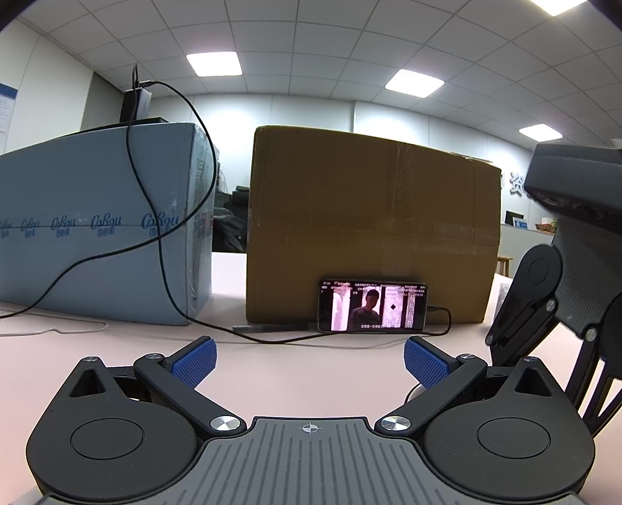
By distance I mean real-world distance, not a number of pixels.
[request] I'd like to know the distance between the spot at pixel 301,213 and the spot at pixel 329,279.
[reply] 9.9cm.
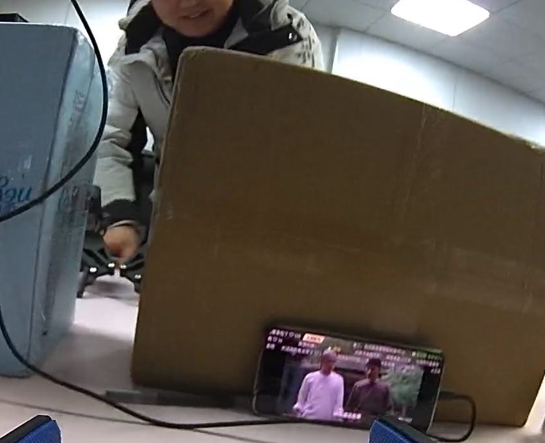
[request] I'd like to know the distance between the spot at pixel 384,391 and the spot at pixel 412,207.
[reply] 15.8cm.
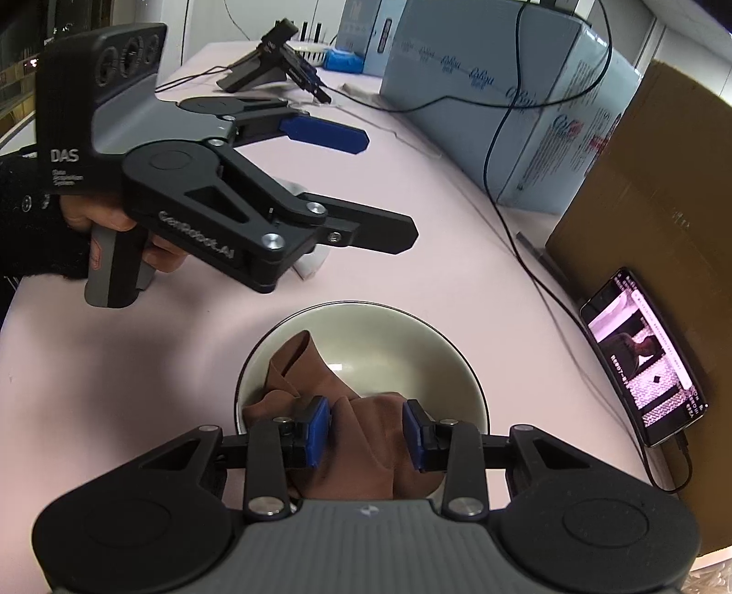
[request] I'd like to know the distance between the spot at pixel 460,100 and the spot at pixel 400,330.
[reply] 42.4cm.
